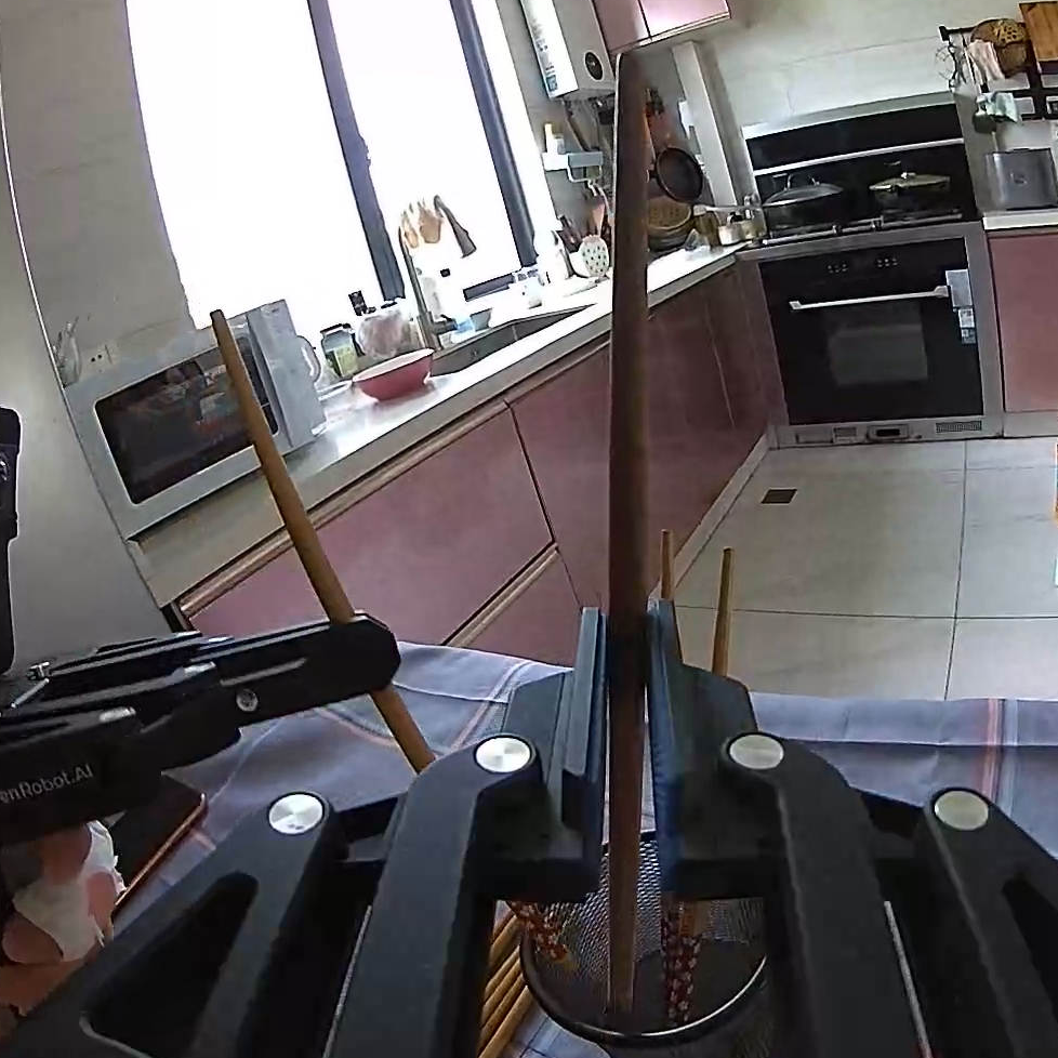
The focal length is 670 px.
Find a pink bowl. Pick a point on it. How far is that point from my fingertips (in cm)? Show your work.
Where the fingertips would meet: pixel (626, 646), depth ~ 12.9 cm
Pink bowl: pixel (396, 377), depth ~ 123.7 cm
Ahead = object depth - fingertip depth = 123.7 - 12.9 = 110.8 cm
Right of the fingertips ~ -43.7 cm
Down from the fingertips ~ -20.6 cm
Straight-line distance = sqrt(ahead**2 + right**2 + down**2) = sqrt(110.8**2 + (-43.7)**2 + (-20.6)**2) = 120.9 cm
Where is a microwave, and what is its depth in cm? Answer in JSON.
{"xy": [161, 431], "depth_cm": 82.7}
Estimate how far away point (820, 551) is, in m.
1.85
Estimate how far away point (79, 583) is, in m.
0.50
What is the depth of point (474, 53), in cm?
215.6
